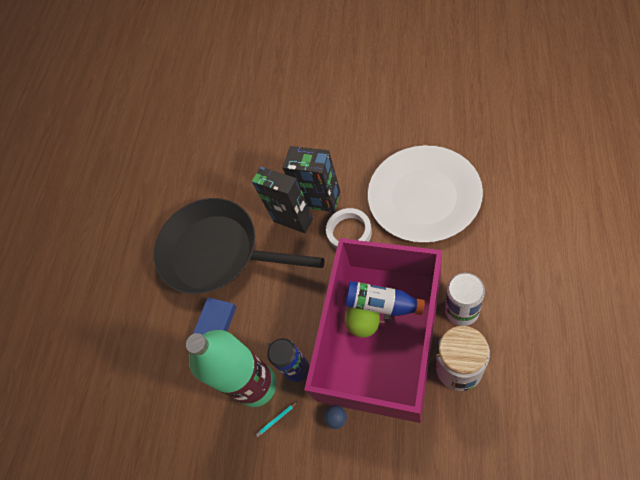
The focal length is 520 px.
<question>Is the gap between the camera and the box at [283, 199] smaller than 60 centimeters? True or false?</question>
<answer>False.</answer>
<question>From this vantage point, how far off is the bottle at [382, 300]? Use a full sentence.</question>
<answer>In camera coordinates, the bottle at [382, 300] has a depth of 97.4 centimeters.</answer>
<question>The spot at [309, 344] closer than the can at [464, 298]? True or false?</question>
<answer>False.</answer>
<question>I want to know how far the spot at [254, 348] is from the camera. Use a full sentence.</question>
<answer>Looking through the camera, the spot at [254, 348] is about 109.3 centimeters away.</answer>
<question>camera to the spot at [462, 370] distance pls
Use a full sentence.</question>
<answer>Measured from the camera, the spot at [462, 370] is 85.8 centimeters away.</answer>
<question>In this image, is the spot at [258, 67] over 76 centimeters away from the camera? True or false?</question>
<answer>True.</answer>
<question>From this vantage point, how far off is the spot at [344, 57]? Use a full sentence.</question>
<answer>From where the picture was taken, the spot at [344, 57] is about 141.4 centimeters away.</answer>
